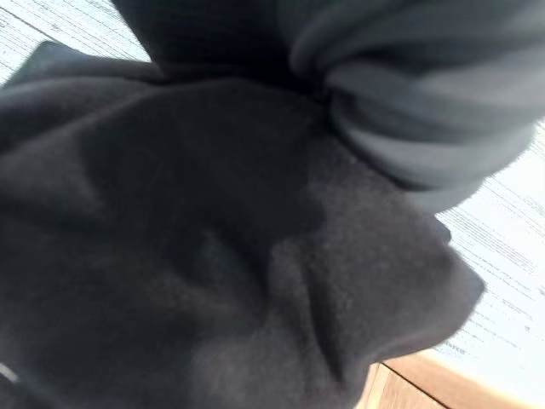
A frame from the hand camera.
the surface at (336, 105) distance from lens - 7.3 cm
the surface at (405, 152) distance from lens - 7.4 cm
the surface at (365, 243) distance from lens - 7.8 cm
